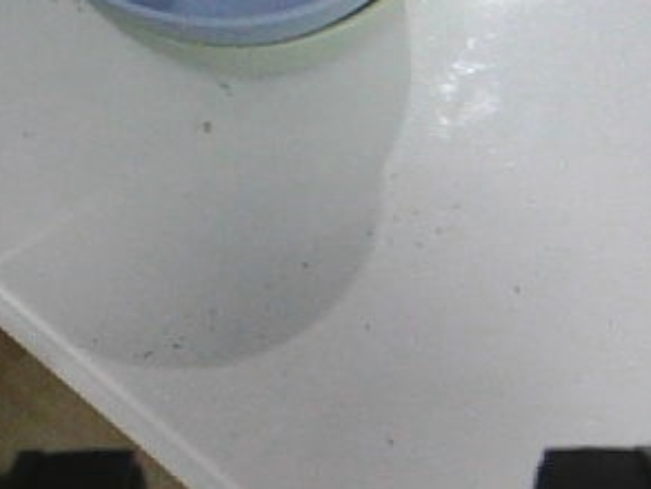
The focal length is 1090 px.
[INFO] measured depth of pixel (x=429, y=476) (centimetres): 34
[INFO] depth of pixel (x=516, y=398) (centimetres): 34
[INFO] pixel (x=76, y=116) depth value (centimetres): 37
[INFO] pixel (x=252, y=432) depth (centimetres): 34
[INFO] pixel (x=545, y=85) camera distance (centimetres): 38
